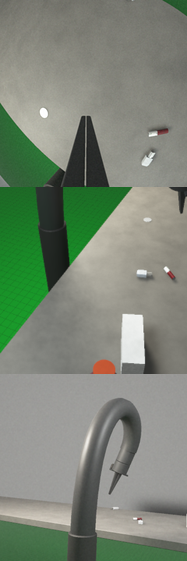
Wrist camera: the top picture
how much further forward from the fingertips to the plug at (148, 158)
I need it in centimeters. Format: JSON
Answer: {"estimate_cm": 2.4}
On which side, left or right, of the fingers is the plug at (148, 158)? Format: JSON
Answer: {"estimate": "right"}
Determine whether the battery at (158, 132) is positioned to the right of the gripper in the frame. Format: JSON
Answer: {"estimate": true}
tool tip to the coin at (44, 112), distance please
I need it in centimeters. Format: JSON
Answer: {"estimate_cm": 18.8}
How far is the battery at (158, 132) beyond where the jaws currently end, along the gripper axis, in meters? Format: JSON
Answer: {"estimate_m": 0.040}
